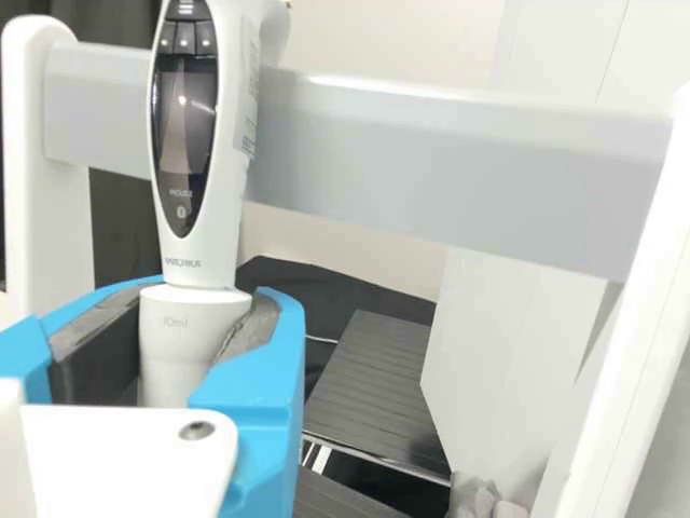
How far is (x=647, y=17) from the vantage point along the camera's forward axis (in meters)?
0.215

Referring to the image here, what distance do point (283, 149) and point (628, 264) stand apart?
126 mm

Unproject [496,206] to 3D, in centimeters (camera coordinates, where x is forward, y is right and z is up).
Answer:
(15.8, 4.9, 1.8)

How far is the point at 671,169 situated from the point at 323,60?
0.912 meters

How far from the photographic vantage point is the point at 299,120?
17.6cm

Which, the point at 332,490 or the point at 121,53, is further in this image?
the point at 332,490

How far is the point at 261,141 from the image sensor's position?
0.607 ft

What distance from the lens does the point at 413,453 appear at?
1.607ft

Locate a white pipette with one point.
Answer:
(229, 162)

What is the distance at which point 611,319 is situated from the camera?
0.156 metres

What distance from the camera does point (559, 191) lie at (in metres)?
0.151

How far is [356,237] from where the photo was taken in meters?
1.062

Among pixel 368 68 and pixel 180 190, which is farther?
pixel 368 68

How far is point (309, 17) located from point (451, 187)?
2.960 feet

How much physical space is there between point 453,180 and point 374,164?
0.094 ft

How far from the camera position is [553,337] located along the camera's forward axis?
271 millimetres

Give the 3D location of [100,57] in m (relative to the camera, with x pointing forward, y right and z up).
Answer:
(0.205, -0.107, 0.087)

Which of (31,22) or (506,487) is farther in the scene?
(506,487)
